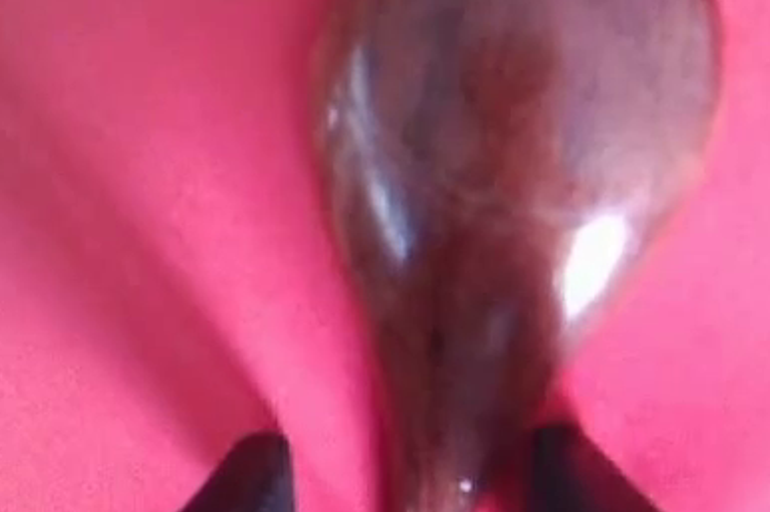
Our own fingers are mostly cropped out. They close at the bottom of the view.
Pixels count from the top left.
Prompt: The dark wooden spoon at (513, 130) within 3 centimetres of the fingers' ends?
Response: no

